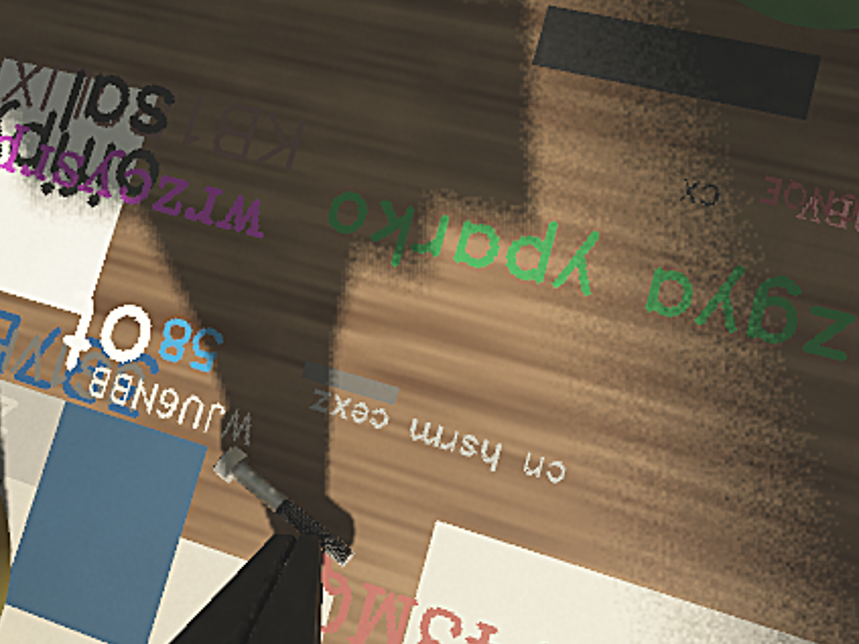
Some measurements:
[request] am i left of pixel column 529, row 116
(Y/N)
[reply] Y.
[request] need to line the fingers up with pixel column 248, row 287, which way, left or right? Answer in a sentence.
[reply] The side of the gripper that pixel column 248, row 287 is on is the left.
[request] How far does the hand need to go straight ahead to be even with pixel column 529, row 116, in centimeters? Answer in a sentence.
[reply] Measured along the approach axis, the fingertips are short of pixel column 529, row 116 by 2.6 cm.
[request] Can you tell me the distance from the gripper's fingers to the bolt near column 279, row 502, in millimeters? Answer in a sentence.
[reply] The separation between the fingertips and the bolt near column 279, row 502 measures 9 mm.
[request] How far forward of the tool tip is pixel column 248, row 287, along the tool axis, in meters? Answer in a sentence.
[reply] The fingertips would draw even with pixel column 248, row 287 after a forward move of 0.021 m.
